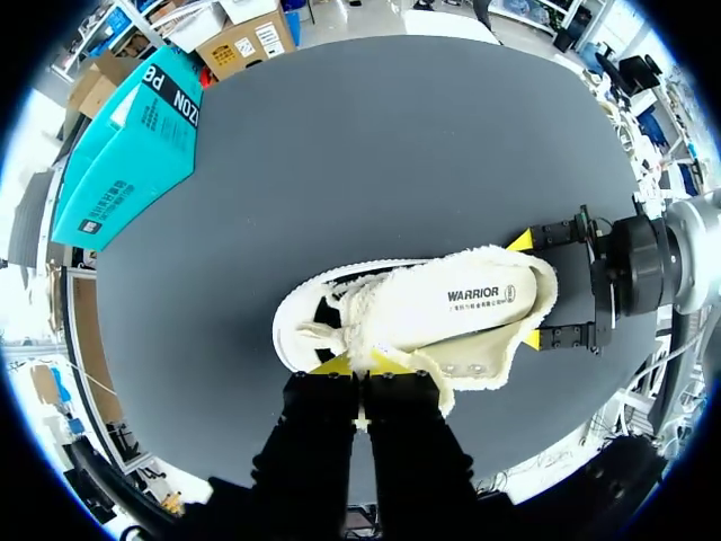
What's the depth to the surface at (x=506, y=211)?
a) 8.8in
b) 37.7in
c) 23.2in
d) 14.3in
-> a) 8.8in
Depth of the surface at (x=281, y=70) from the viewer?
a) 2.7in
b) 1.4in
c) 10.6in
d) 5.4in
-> c) 10.6in
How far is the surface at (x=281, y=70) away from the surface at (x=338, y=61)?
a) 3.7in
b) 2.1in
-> a) 3.7in
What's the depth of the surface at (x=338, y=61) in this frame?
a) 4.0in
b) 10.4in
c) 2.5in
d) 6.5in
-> b) 10.4in
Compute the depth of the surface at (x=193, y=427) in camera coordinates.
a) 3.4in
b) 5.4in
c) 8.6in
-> c) 8.6in
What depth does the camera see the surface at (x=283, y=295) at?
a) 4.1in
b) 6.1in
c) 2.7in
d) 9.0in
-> d) 9.0in
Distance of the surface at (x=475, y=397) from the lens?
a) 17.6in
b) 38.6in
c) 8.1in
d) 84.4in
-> c) 8.1in
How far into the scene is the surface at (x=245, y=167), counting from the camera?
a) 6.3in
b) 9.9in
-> b) 9.9in
